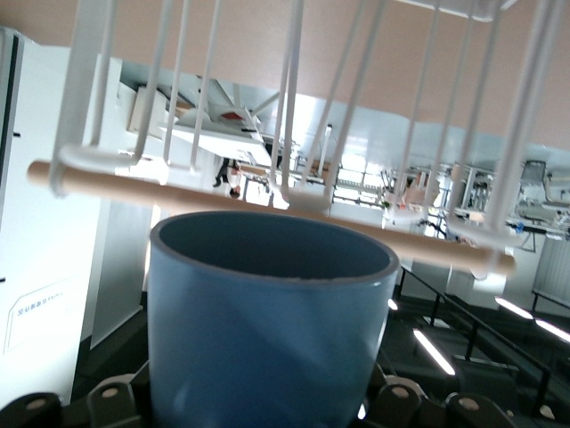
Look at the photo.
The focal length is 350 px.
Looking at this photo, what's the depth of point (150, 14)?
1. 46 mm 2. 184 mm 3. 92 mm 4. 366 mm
4
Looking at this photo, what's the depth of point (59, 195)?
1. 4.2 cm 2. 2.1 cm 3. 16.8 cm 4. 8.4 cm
3
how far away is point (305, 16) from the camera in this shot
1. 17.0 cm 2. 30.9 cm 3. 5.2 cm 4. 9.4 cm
2
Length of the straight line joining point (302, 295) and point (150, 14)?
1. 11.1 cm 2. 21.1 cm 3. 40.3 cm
3
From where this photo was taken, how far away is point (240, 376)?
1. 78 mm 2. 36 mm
1
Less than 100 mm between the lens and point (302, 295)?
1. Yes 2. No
1
